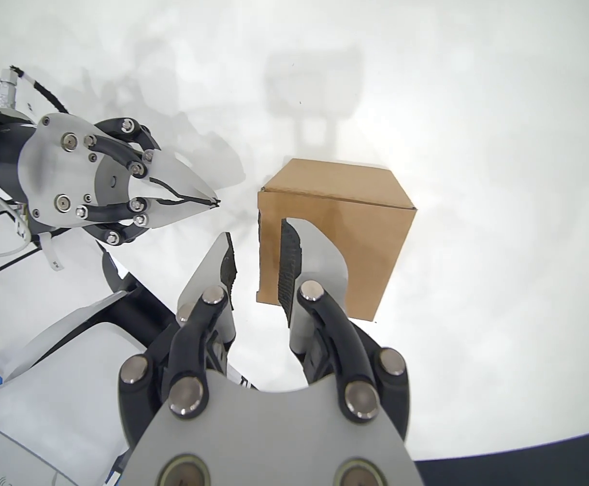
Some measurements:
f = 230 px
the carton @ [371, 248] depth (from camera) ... 5.1 inches
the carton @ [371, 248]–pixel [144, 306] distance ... 29.4 inches
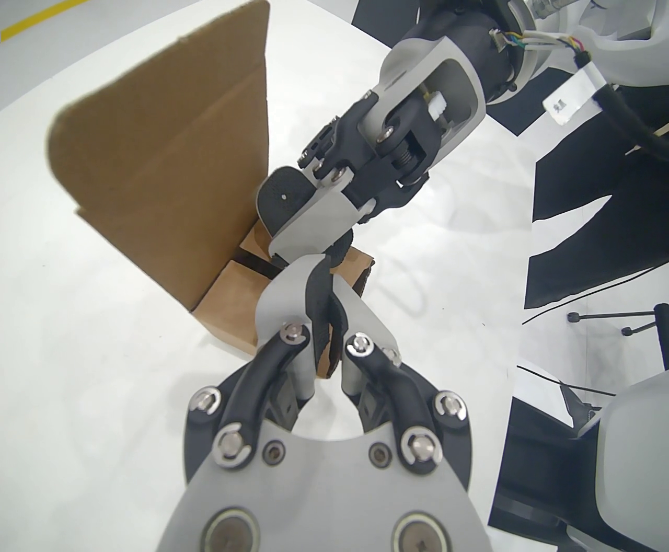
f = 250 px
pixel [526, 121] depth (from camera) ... 32.7 inches
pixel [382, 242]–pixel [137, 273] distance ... 9.0 inches
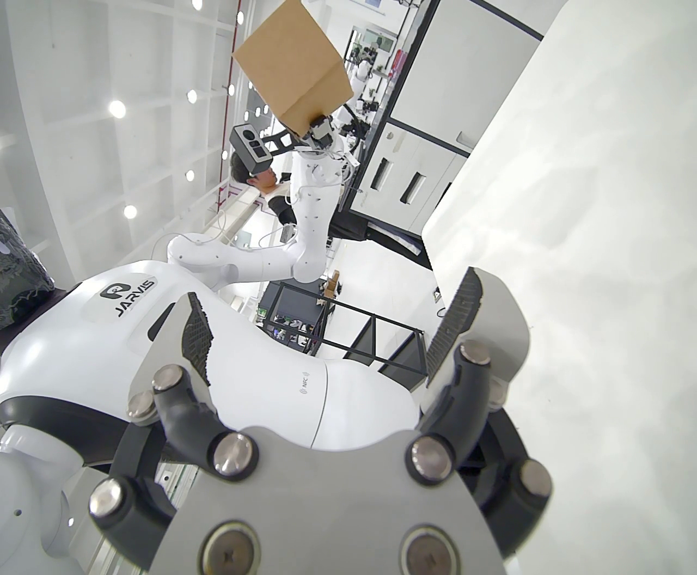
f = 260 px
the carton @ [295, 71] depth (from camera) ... 9.4 inches
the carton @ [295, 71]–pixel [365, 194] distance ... 32.8 inches
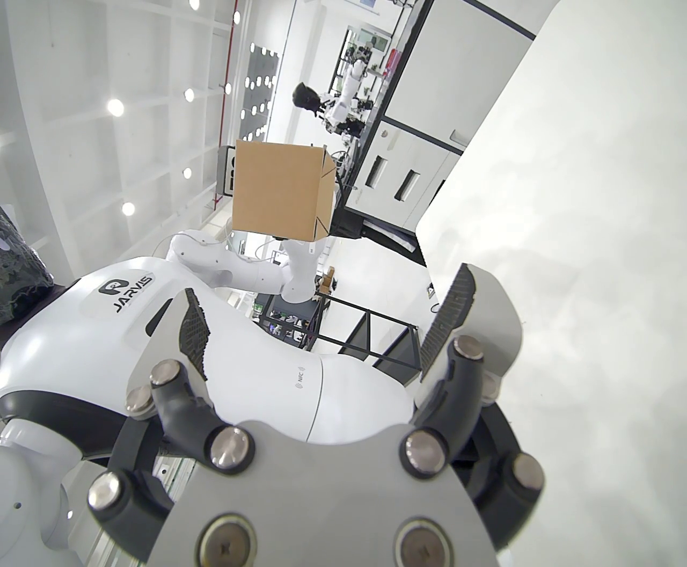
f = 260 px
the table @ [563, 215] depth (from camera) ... 12.6 inches
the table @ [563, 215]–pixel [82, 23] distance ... 206.5 inches
